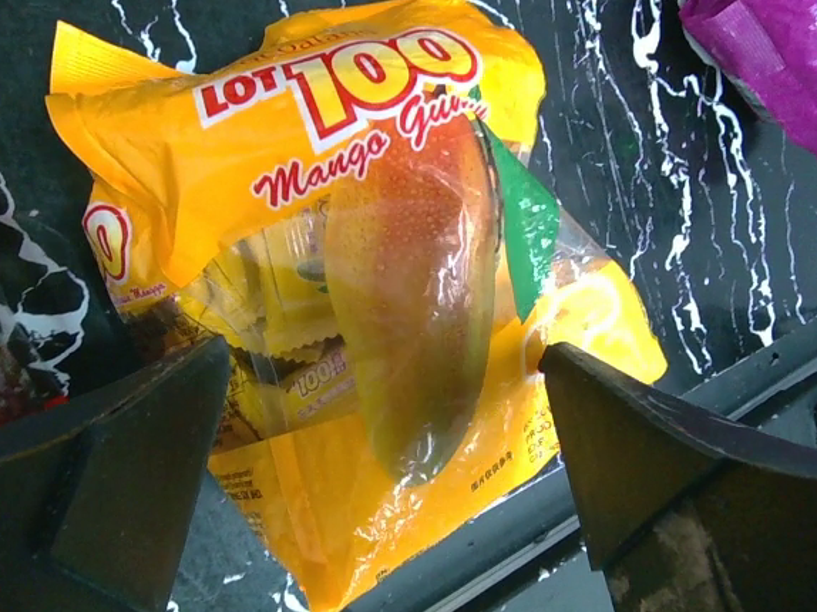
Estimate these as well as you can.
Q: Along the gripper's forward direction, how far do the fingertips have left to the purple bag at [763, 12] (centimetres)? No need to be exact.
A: Approx. 17 cm.
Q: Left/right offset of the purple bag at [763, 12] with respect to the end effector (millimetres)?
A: 164 mm to the right.
